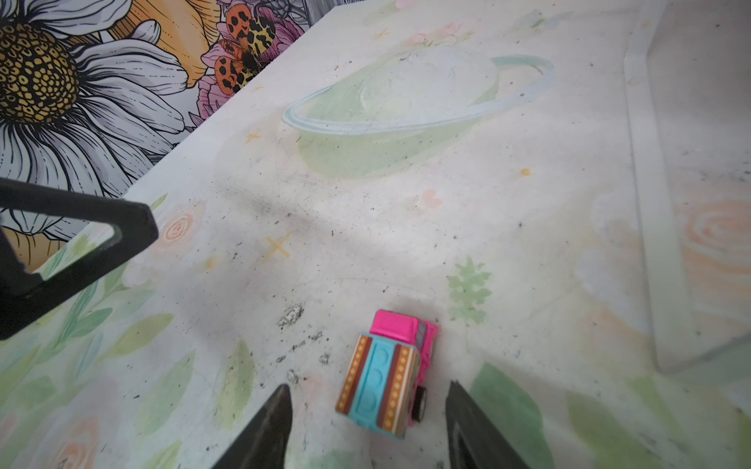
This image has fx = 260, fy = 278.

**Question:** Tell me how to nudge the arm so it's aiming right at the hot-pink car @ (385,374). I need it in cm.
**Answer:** right 0.7 cm and up 0.5 cm

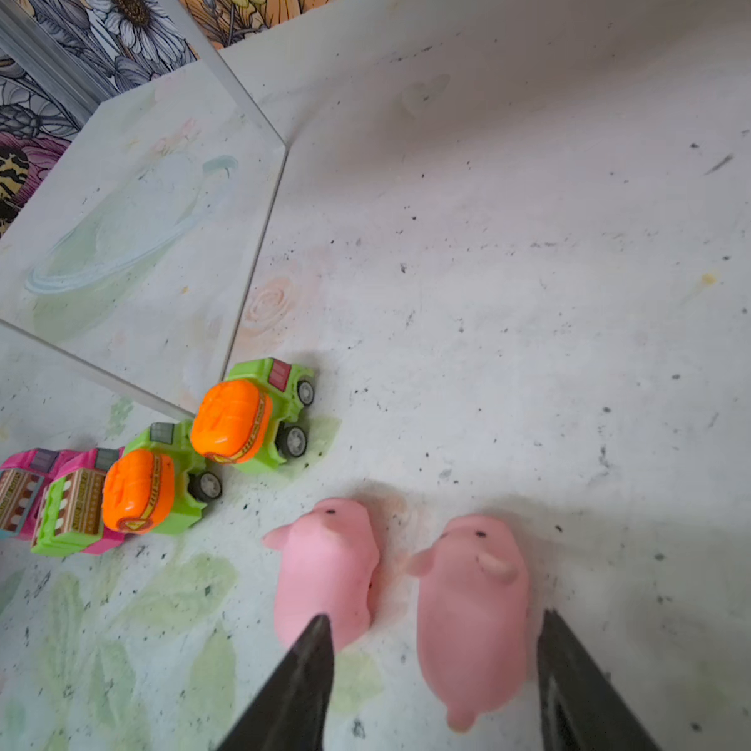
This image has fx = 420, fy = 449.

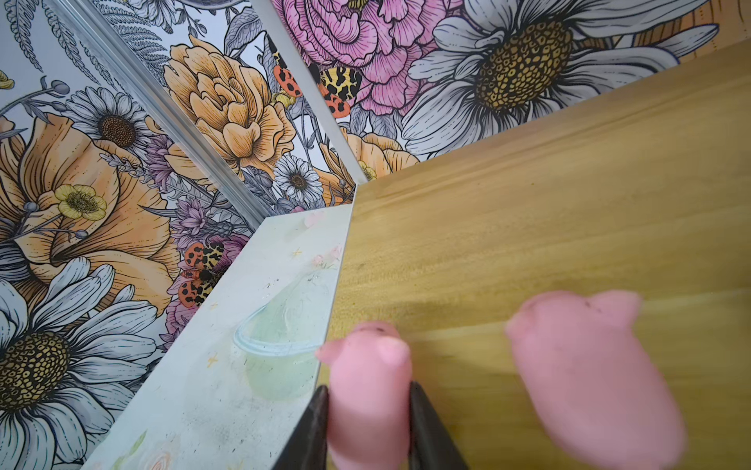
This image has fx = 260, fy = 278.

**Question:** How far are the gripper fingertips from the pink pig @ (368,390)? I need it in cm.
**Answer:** 1.3 cm

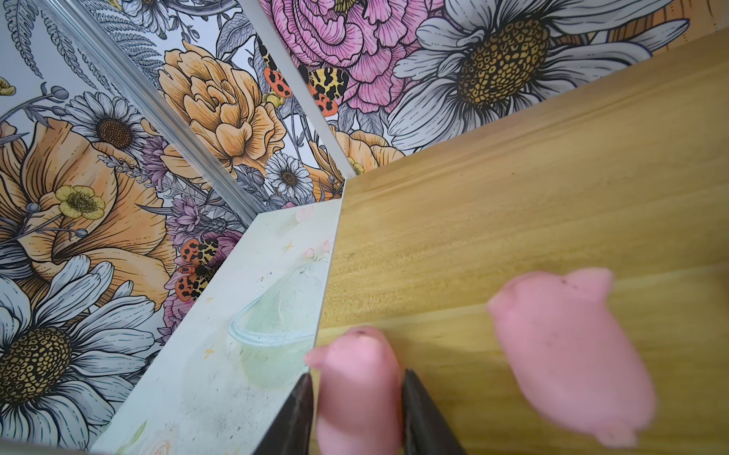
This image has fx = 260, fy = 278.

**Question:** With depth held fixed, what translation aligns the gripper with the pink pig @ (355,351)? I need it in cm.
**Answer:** right 0.0 cm and up 1.7 cm

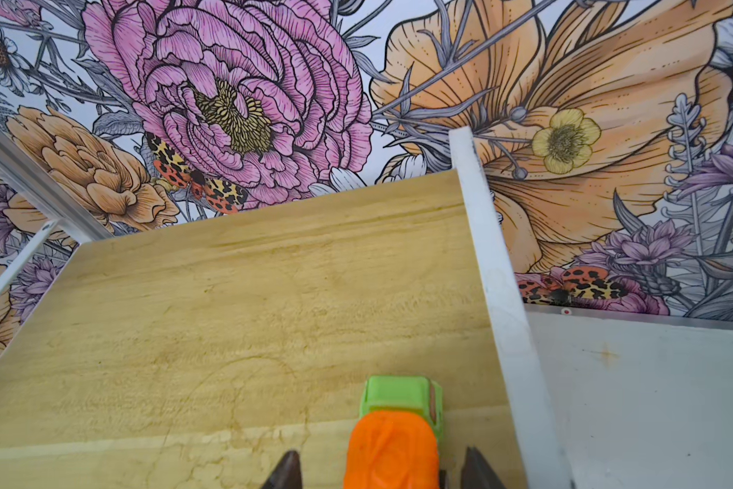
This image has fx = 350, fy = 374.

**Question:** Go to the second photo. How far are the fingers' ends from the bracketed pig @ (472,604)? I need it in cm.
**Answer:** 1.6 cm

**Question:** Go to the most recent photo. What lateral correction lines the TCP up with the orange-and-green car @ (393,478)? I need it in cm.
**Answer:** right 0.4 cm

